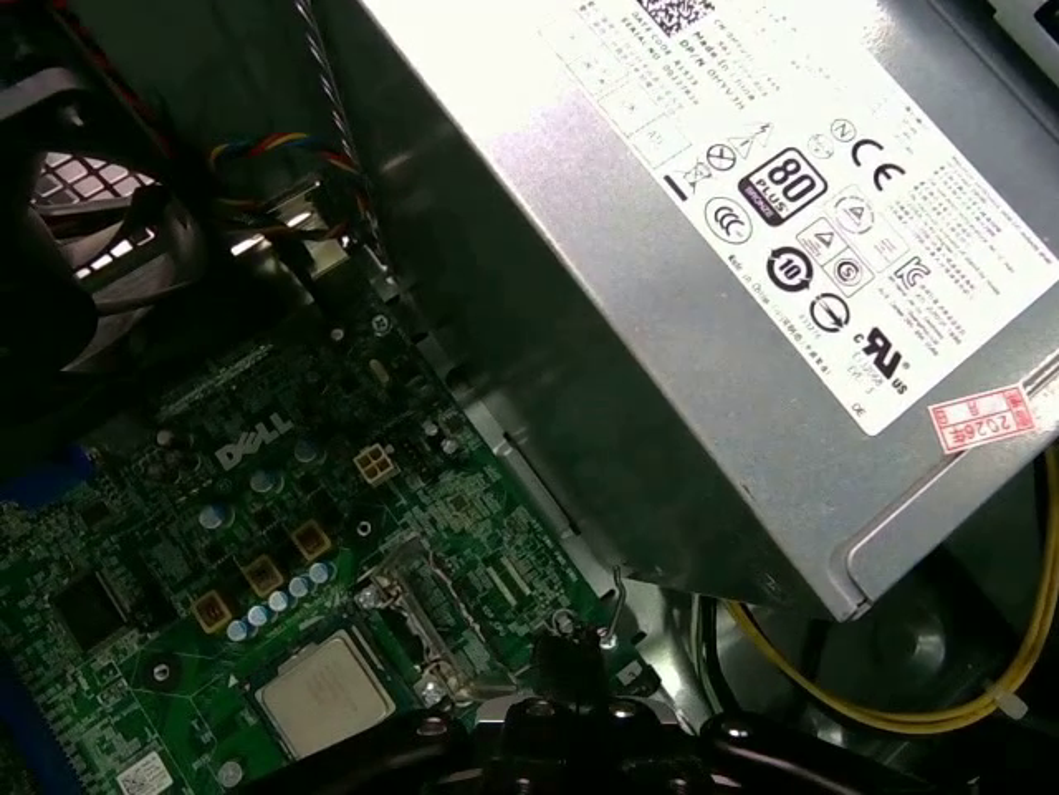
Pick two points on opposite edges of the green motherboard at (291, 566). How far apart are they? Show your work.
Actual span ≈ 15.9 cm
Endpoints: (40, 709), (490, 453)
Apparent span = √((490 − 40)² + (709 − 453)²) = 518 px
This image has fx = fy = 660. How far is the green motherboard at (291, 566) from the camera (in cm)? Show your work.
Distance = focal length × actual span / apparent span = 660 × 15.9 / 518 = 20.3 cm
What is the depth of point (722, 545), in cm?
10.5
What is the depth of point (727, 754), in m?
0.097
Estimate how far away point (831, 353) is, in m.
0.091
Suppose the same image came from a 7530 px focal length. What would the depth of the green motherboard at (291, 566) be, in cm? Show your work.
Distance = focal length × actual span / apparent span = 7530 × 15.9 / 518 = 231.1 cm
